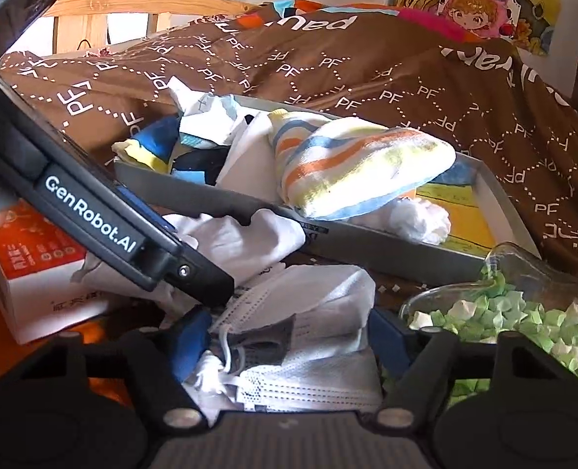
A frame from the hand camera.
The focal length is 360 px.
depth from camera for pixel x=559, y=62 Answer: 77.8 centimetres.
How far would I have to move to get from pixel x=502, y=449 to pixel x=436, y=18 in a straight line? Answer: 84.4 centimetres.
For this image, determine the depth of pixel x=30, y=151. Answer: 8.5 centimetres.
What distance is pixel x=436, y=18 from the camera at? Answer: 65.2 centimetres.
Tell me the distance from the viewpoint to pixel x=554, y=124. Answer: 43.4 centimetres.
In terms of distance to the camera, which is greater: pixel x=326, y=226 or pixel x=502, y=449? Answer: Pixel x=326, y=226.
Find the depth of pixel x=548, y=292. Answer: 17.3 centimetres.
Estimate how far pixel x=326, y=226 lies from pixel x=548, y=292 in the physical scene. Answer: 14.7 centimetres.
